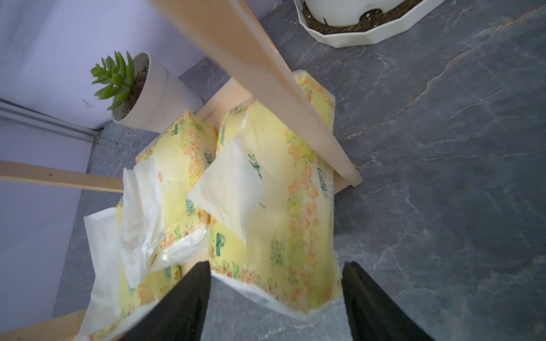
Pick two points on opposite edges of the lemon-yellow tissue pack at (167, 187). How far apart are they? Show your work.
Actual size ≈ 13.3 cm
Edge pixels: (160, 269), (173, 122)
Size in the image = √((173 − 160)² + (269 − 122)²) = 148 px
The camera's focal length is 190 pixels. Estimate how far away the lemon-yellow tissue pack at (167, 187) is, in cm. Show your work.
Depth = focal length × actual size / size in the image = 190 × 13.3 / 148 = 17.1 cm
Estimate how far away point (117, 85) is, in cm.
21.4
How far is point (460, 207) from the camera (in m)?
0.124
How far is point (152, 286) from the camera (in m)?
0.170
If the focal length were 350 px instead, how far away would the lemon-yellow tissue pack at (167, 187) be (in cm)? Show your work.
Depth = focal length × actual size / size in the image = 350 × 13.3 / 148 = 31.5 cm
